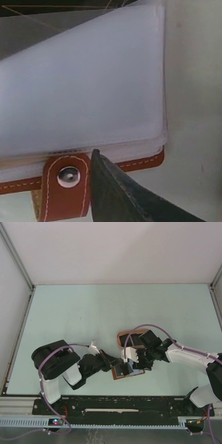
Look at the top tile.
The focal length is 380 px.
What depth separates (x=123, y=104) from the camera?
15.0cm

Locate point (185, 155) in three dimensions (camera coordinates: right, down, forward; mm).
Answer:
(34, 21, 190)

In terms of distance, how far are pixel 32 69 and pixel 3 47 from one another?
13 millimetres

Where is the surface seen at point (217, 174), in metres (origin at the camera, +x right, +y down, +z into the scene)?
(0.051, 0.031, 0.199)

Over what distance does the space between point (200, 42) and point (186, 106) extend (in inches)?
1.13

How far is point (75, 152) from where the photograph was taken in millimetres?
152

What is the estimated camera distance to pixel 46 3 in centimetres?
12.7

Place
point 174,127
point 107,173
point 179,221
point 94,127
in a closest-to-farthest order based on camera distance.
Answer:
point 179,221
point 107,173
point 94,127
point 174,127

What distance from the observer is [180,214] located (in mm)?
93

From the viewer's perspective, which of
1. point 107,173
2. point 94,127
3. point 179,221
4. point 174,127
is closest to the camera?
point 179,221

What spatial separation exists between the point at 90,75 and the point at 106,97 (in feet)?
0.035

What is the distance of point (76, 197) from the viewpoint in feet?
0.528

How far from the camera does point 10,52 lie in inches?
5.13

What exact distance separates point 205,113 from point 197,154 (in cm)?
2.0

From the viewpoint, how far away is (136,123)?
15.4cm

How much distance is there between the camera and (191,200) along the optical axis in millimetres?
200

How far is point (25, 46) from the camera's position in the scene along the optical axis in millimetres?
131

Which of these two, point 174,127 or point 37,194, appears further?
point 174,127

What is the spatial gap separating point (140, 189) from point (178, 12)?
8.7 cm

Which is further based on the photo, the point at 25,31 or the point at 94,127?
the point at 94,127

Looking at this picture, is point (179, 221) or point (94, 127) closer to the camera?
point (179, 221)

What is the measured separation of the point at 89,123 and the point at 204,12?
69 mm

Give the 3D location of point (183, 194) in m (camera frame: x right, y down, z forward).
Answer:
(0.034, 0.041, 0.197)
